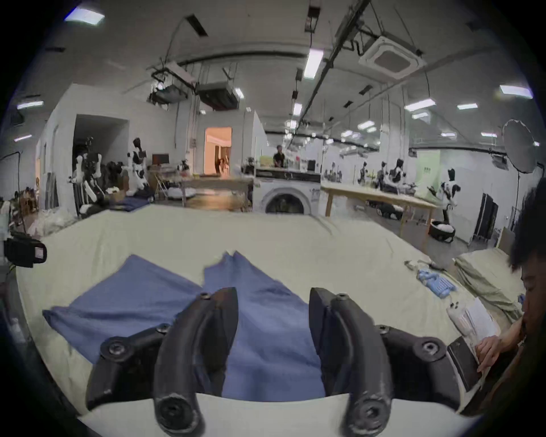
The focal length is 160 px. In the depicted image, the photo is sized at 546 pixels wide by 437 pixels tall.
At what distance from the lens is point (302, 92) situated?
21.380 ft

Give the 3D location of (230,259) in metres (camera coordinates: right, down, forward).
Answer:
(-0.124, 0.118, 0.450)

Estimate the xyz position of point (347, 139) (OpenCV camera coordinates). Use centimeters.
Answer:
(382.8, -406.2, 711.6)

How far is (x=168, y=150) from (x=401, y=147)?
8.920 m

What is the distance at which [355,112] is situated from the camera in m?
6.368

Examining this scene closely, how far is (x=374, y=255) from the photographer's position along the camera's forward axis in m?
0.552

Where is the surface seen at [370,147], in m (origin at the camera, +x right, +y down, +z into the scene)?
(4.930, -3.604, 6.736)

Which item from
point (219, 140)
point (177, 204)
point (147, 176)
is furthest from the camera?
point (219, 140)

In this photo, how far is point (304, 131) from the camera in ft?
24.805

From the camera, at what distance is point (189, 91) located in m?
4.230

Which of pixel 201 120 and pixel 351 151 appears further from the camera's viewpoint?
pixel 351 151

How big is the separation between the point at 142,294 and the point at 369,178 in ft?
23.260

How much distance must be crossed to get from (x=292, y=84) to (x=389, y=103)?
4447 mm

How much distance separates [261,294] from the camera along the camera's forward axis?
1.118ft

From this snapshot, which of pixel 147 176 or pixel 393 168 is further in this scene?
pixel 393 168

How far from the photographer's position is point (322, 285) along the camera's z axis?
39.2cm

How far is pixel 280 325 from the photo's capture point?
27.0 centimetres

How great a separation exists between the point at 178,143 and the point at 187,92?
2.013 metres

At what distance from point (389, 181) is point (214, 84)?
5994 mm

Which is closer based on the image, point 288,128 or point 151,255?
point 151,255

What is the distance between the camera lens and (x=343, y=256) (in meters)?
0.543

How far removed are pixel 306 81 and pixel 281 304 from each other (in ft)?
27.685

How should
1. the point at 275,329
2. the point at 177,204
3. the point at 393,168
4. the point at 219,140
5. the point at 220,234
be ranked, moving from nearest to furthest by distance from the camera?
the point at 275,329
the point at 220,234
the point at 177,204
the point at 393,168
the point at 219,140
